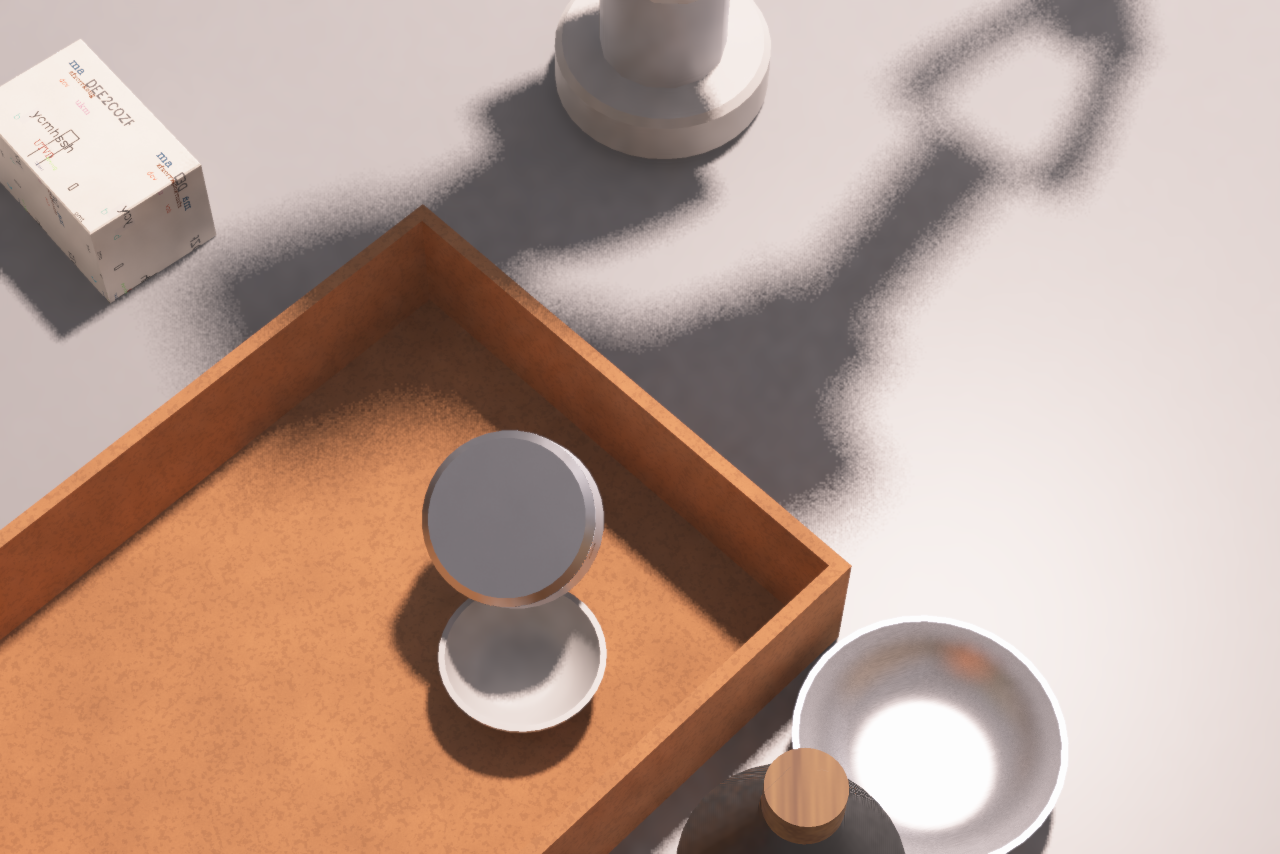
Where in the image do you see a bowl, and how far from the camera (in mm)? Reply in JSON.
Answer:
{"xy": [522, 662], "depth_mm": 1244}

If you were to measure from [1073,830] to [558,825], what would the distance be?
10.19 inches

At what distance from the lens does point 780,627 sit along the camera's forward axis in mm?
1180

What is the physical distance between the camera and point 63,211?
132.2 cm

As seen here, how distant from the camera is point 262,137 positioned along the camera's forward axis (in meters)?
1.420

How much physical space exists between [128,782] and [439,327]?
0.298m

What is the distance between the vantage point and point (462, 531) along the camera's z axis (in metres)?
1.208

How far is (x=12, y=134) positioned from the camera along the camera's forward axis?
133.7cm

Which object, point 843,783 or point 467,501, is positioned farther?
point 467,501

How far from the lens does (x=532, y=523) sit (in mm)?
1204

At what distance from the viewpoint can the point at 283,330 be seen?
126.5 centimetres

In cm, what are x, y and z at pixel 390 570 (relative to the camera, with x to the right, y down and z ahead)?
(-12.6, 7.3, 127.4)

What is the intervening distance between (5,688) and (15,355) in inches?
7.79

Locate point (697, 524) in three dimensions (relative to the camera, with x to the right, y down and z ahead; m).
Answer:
(0.029, 0.050, 1.284)

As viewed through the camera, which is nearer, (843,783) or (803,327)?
(843,783)

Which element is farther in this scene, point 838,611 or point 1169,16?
point 1169,16

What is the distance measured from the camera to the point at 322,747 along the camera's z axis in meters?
1.223

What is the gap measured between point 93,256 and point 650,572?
34.0 cm
